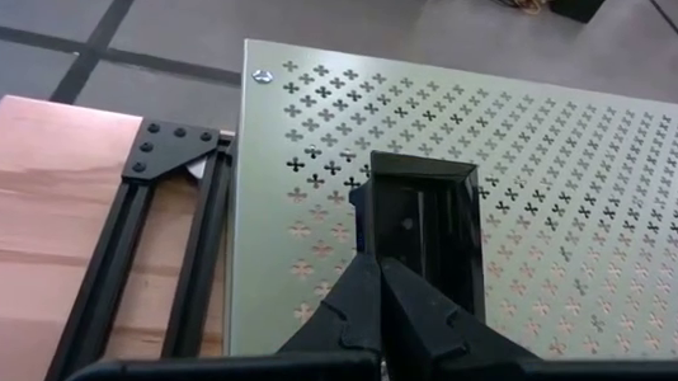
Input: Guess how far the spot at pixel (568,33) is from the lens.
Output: Roughly 2289 mm
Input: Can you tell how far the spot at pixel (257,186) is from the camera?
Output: Roughly 154 mm
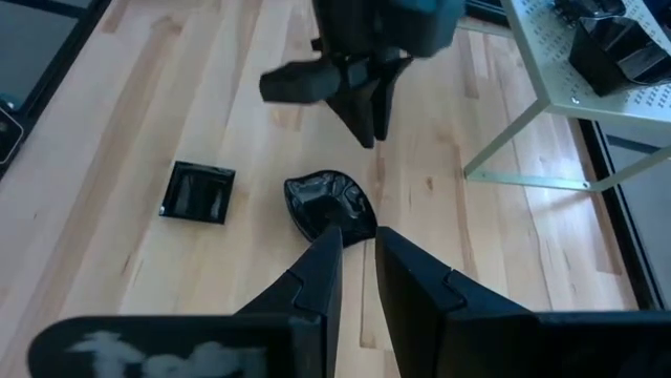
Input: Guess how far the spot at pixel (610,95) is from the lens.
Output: Roughly 339 mm
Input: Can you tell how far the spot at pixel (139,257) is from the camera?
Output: Roughly 318 mm
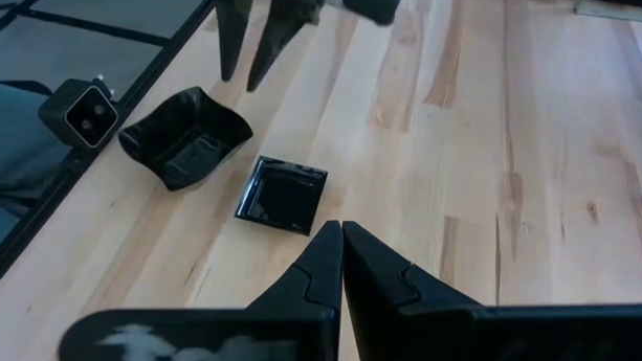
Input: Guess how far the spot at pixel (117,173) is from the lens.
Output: Roughly 300 mm
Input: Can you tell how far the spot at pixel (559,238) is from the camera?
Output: Roughly 286 mm
